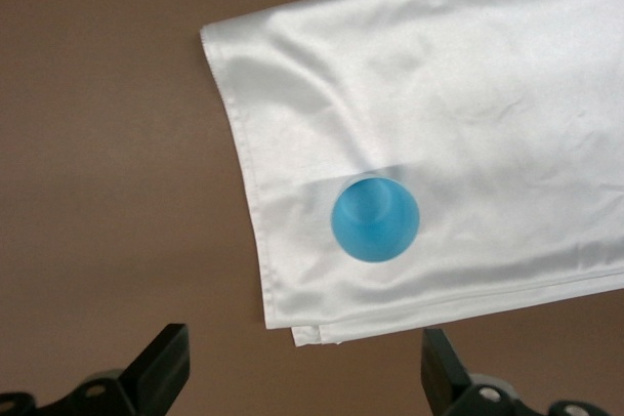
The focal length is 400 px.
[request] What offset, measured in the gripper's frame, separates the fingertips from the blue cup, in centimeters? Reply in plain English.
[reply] In the tool frame, the blue cup is offset from the fingertips by 5.5 cm right, 1.8 cm up and 24.4 cm forward.
